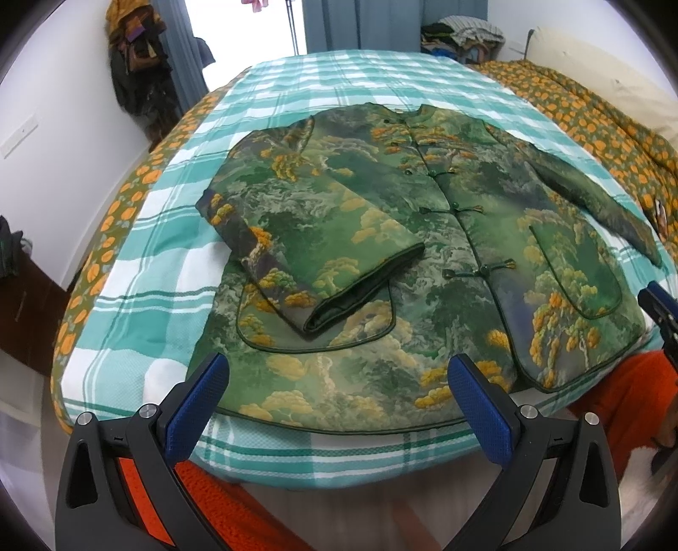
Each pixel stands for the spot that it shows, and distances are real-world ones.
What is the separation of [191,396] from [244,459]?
0.16 meters

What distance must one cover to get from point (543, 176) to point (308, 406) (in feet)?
1.76

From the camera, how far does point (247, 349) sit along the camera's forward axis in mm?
212

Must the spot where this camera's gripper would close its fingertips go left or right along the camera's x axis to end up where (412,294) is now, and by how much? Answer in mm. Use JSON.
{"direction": "right", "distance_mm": 72}

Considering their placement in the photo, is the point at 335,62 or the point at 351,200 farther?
the point at 335,62

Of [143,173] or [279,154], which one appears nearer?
[279,154]

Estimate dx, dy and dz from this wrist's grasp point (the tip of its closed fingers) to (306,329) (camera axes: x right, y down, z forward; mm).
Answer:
(-23, 3, 79)

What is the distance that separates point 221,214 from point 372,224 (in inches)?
6.42

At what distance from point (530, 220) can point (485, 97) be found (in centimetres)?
83.6

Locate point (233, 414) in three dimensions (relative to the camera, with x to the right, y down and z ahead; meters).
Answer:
(-0.082, 0.108, 0.183)

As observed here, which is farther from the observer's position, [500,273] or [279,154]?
[279,154]

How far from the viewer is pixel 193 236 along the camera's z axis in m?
0.36

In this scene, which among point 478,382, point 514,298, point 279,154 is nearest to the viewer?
point 478,382

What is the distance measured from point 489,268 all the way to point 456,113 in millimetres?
482

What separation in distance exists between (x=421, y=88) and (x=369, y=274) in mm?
877

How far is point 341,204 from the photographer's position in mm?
288

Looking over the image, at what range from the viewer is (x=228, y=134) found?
1.803ft

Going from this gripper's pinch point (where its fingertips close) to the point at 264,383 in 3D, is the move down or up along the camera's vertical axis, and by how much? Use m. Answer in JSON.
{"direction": "down", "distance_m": 0.047}

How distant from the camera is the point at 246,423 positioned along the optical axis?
0.653ft

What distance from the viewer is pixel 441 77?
841 mm

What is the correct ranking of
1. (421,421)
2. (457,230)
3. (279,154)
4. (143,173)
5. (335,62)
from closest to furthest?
1. (421,421)
2. (457,230)
3. (279,154)
4. (143,173)
5. (335,62)

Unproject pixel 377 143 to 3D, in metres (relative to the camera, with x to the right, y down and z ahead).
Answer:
(0.077, -0.250, 0.422)

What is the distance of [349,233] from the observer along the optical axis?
0.26 metres

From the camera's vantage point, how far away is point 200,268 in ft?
1.06

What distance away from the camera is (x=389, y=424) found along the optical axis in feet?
0.56

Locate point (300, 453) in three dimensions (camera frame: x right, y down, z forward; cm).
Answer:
(-3.0, 14.9, 19.1)

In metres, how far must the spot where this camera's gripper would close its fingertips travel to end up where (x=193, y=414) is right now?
0.07
